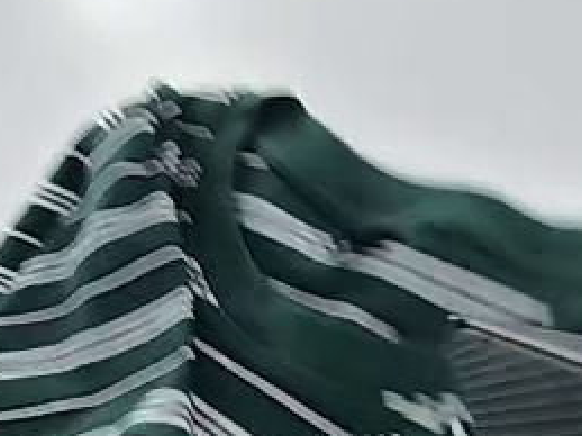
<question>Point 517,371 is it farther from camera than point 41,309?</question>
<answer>no</answer>
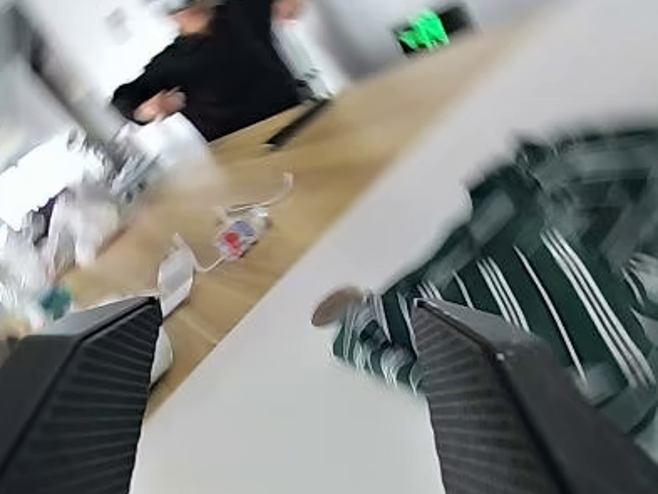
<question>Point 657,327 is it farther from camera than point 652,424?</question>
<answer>yes</answer>
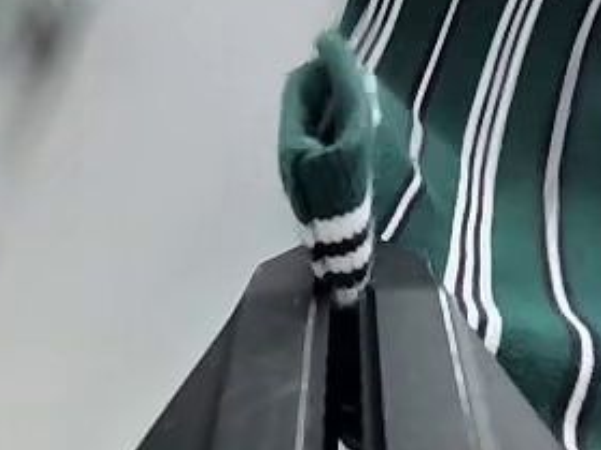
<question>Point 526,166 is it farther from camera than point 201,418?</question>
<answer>yes</answer>
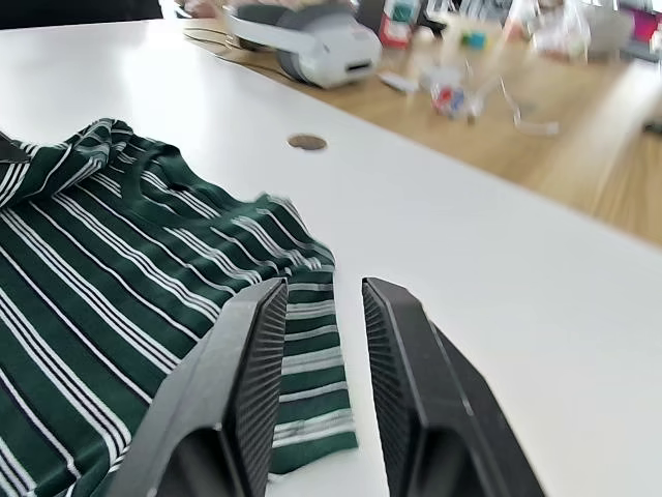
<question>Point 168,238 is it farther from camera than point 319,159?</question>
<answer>no</answer>
